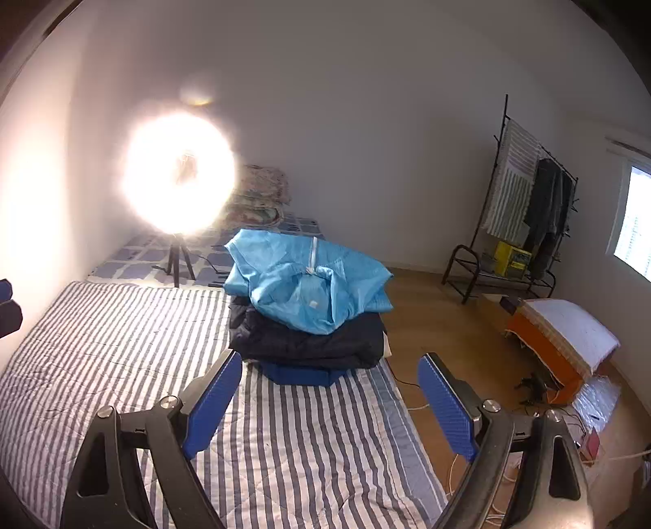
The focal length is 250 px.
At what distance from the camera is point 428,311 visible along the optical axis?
1.463 meters

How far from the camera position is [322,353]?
403 millimetres

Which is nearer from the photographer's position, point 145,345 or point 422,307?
point 145,345

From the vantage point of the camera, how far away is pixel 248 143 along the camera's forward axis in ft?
4.499

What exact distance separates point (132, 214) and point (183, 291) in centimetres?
65.4

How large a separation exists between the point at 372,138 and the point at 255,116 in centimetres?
79.2

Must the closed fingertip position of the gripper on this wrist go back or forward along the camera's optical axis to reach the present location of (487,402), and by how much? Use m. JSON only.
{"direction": "back", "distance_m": 0.057}

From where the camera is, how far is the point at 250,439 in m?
0.320

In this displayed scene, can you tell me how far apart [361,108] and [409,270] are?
4.385 feet

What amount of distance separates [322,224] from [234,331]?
144.0cm

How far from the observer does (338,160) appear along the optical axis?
1.533 metres

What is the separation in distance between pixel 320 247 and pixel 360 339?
0.862 ft

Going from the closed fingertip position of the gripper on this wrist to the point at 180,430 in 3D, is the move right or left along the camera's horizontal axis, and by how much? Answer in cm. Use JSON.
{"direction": "left", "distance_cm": 5.1}

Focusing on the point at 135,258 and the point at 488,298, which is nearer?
the point at 135,258

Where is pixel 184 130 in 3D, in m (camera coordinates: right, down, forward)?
(-0.396, -0.416, 0.515)

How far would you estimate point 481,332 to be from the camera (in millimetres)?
1320

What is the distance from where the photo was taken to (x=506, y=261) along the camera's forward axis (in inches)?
63.06

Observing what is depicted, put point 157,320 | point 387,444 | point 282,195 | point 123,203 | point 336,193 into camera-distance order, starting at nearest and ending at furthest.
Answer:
point 387,444 → point 157,320 → point 123,203 → point 282,195 → point 336,193

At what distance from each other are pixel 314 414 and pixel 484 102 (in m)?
2.368

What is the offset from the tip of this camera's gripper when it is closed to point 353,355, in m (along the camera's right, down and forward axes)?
(0.048, 0.096, 0.293)

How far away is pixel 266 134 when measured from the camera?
1.363 m

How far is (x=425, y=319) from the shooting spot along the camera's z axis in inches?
54.24

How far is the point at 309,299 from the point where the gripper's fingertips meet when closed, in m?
0.310

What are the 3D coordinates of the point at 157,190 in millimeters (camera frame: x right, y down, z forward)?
(-485, -258, 559)

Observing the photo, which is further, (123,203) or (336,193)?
(336,193)

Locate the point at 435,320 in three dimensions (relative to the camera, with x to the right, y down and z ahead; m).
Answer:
(0.669, 0.245, 1.388)

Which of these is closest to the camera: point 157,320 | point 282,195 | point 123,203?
point 157,320
